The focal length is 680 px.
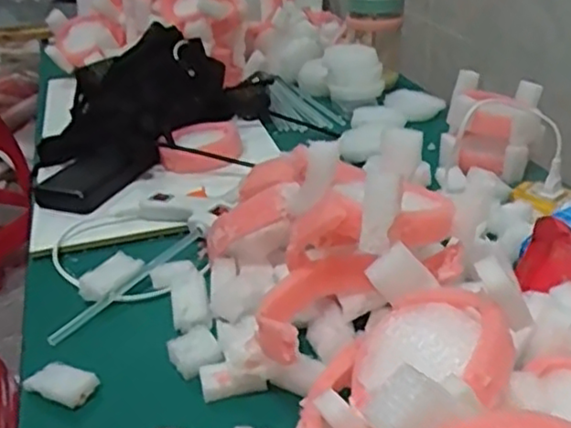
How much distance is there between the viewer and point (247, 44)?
1.112m

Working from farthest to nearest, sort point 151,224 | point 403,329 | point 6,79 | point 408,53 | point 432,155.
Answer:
point 6,79
point 408,53
point 432,155
point 151,224
point 403,329

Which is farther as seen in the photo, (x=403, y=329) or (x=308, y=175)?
(x=308, y=175)

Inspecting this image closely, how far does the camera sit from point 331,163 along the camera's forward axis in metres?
0.546

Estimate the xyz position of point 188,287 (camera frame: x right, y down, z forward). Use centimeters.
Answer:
(-8.5, 6.5, 60.1)

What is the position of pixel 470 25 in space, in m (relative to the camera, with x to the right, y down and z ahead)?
(0.334, -0.341, 1.215)

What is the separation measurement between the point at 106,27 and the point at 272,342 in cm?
85.6

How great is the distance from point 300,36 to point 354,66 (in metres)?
0.198

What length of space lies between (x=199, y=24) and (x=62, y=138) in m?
0.268

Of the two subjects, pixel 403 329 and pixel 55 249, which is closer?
pixel 403 329

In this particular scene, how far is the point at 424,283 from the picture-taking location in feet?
1.477

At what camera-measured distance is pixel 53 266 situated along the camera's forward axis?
69.1 centimetres

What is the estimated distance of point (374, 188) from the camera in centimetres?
46.1

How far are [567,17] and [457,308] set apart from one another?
2.370ft

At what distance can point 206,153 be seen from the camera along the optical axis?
2.814 ft

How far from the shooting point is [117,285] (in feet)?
2.049

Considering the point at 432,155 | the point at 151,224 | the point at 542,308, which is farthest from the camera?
the point at 432,155

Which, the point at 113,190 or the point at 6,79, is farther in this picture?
the point at 6,79

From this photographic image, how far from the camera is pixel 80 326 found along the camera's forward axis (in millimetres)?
597

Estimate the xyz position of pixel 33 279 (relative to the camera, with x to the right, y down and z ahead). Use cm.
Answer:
(-25.0, 6.5, 68.7)

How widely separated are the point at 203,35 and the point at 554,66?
1.747 ft

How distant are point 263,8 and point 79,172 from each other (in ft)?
1.434

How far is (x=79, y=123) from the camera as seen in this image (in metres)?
0.949
